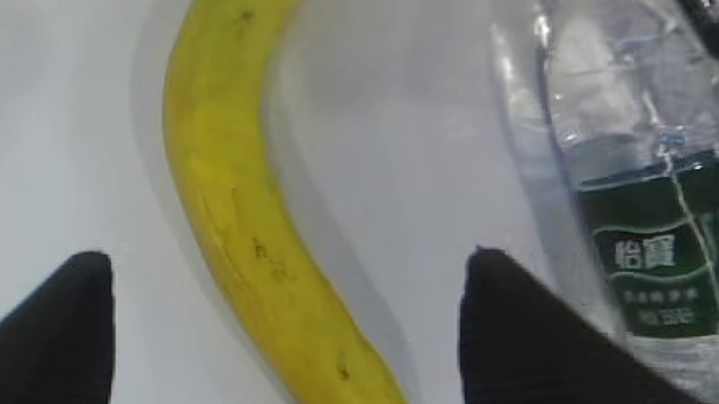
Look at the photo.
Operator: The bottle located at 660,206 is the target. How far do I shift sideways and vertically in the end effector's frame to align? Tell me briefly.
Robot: Move 0.126 meters right and 0.056 meters down.
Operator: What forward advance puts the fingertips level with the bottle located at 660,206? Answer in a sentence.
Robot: Along the gripper's pointing direction, the bottle located at 660,206 lies ahead of the fingertips by 0.135 meters.
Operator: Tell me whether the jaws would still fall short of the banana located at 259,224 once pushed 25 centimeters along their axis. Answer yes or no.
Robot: no
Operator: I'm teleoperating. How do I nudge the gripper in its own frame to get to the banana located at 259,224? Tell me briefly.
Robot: Go 0.008 meters left, 0.058 meters down and 0.126 meters forward.
